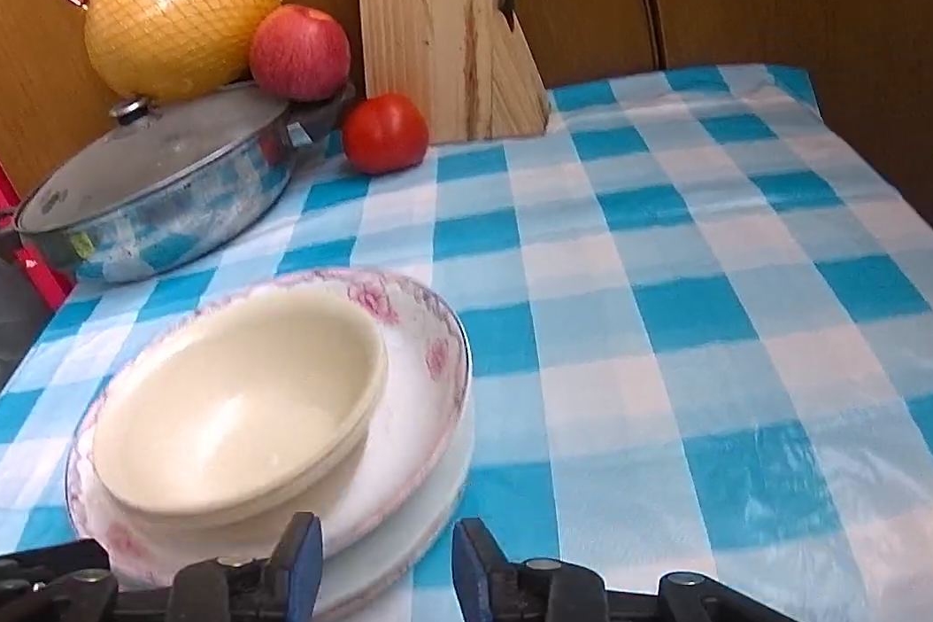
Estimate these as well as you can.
Q1. Would the tomato make it through a 10 cm-wide passage?
A1. yep

Q2. If you measured from the camera, would the wooden knife block or the cream bowl be closer?
A2. Comparing the wooden knife block with the cream bowl, the nearer to the camera is the cream bowl.

Q3. Is the plain plate nearer the camera than the lidded steel pan, or is it the reverse?
A3. Comparing how far the plain plate and the lidded steel pan are from the camera, the nearer is the plain plate.

Q4. Quick check: how far is the wooden knife block seen at (436, 20) from the cream bowl seen at (237, 415)?
A4. The vector from the wooden knife block to the cream bowl has a length of 37.4 cm.

Q5. Compute the depth of the tomato in camera coordinates.
A5. Seen from the camera, the tomato lies at a depth of 49.8 cm.

